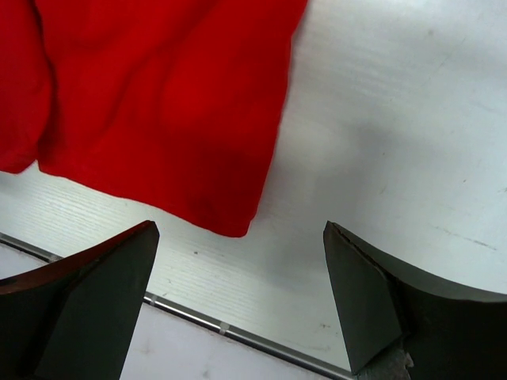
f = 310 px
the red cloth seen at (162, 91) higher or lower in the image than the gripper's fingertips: higher
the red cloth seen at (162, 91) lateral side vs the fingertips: left
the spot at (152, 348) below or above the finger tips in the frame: below
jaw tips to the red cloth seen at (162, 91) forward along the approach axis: 5.8 centimetres
